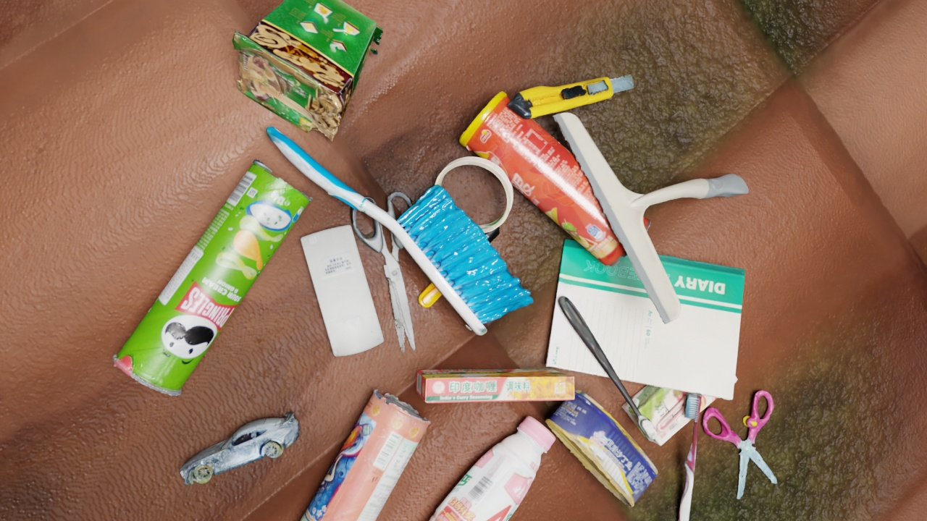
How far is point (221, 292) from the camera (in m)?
0.623
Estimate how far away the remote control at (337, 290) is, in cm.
70.6
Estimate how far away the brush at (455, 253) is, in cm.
69.0
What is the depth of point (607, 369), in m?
0.714
